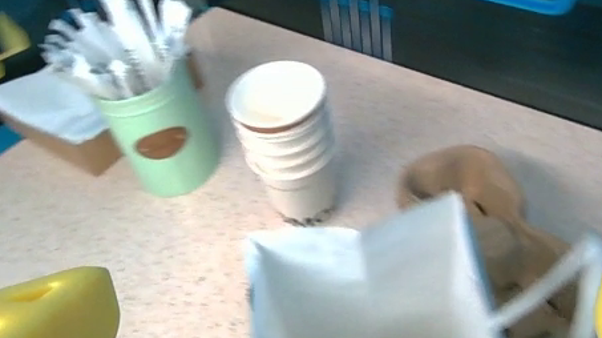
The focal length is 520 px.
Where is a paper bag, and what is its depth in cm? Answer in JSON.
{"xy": [394, 294], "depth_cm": 30.5}
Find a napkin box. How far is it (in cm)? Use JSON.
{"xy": [93, 155], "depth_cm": 65.4}
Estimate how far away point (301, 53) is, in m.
0.83
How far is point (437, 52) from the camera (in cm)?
72.0
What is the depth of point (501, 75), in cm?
67.7
